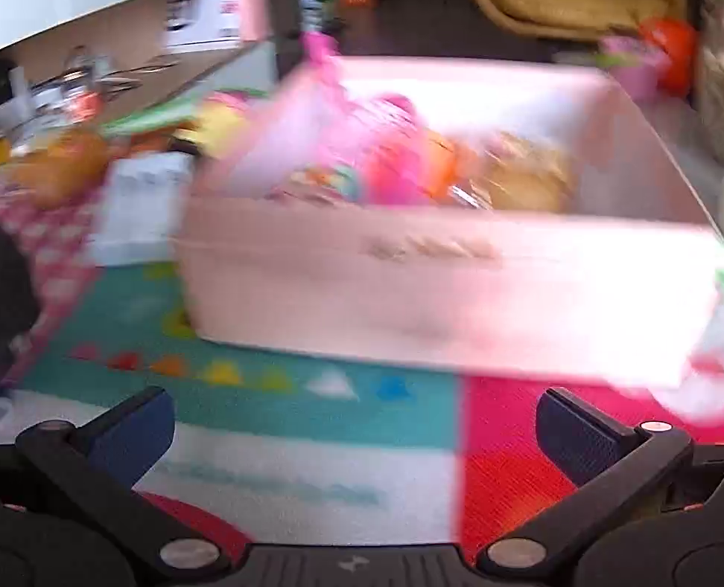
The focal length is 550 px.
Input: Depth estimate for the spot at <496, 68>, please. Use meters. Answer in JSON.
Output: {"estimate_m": 0.315}
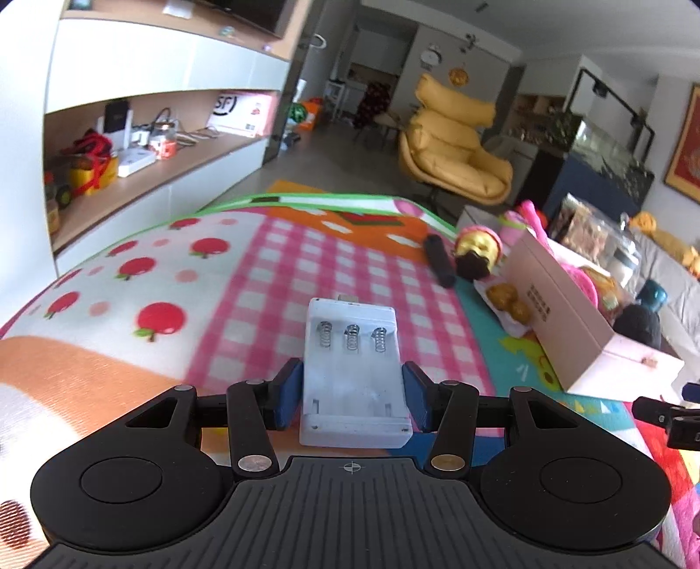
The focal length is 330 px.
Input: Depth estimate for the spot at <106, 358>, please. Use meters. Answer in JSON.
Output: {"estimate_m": 0.135}
